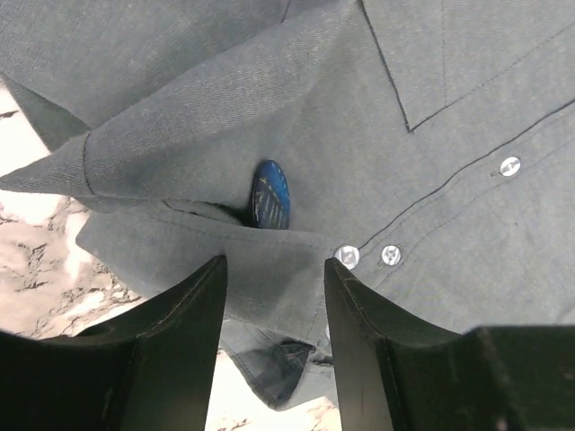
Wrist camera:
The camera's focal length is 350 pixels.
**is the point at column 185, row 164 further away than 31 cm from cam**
no

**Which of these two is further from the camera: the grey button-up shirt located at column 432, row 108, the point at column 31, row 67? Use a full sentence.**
Comparing how far the grey button-up shirt located at column 432, row 108 and the point at column 31, row 67 are from the camera, the farther is the grey button-up shirt located at column 432, row 108.

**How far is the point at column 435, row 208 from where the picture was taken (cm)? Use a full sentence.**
From the viewpoint of this photo, the point at column 435, row 208 is 21 cm away.

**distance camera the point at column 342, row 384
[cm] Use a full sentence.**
The point at column 342, row 384 is at a depth of 10 cm.

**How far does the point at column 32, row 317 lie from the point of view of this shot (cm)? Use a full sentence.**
Seen from the camera, the point at column 32, row 317 lies at a depth of 20 cm.

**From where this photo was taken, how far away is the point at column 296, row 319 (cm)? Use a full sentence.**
The photo places the point at column 296, row 319 at a depth of 16 cm.

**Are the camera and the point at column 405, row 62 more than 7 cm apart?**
yes

